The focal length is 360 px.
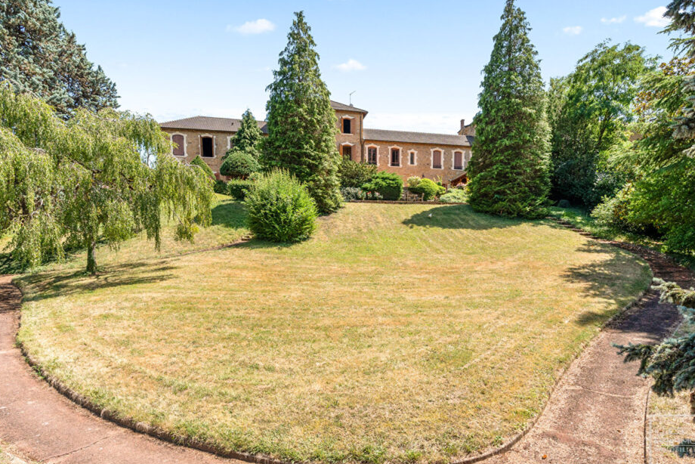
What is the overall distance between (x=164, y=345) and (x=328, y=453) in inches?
189

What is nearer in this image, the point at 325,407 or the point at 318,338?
the point at 325,407

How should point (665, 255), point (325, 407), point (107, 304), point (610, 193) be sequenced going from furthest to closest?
point (610, 193), point (665, 255), point (107, 304), point (325, 407)

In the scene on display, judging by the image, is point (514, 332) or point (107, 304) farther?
point (107, 304)

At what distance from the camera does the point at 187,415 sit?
514cm

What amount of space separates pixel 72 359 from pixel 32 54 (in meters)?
22.8

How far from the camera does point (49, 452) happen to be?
450cm

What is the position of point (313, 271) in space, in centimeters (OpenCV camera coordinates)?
(-137, 162, 1484)

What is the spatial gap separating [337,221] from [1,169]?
1596 cm

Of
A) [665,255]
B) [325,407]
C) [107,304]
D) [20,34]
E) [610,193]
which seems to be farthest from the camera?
[610,193]

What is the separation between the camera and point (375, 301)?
35.4ft

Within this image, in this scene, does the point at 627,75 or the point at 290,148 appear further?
the point at 627,75

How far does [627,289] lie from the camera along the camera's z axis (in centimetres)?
1173

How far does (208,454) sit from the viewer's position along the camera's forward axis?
452cm

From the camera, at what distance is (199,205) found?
14.5m

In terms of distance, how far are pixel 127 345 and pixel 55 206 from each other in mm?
6474

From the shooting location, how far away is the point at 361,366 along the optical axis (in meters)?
6.66

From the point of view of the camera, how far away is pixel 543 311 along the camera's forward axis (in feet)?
31.7

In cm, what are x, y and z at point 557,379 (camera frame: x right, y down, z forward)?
(363, 255, 626)

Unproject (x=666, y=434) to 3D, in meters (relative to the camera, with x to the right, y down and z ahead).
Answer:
(4.16, 2.64, 4.72)

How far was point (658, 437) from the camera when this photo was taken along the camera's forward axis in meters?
4.65

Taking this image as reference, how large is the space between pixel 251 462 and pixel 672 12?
7.87 m

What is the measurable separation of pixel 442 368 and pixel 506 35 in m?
25.2
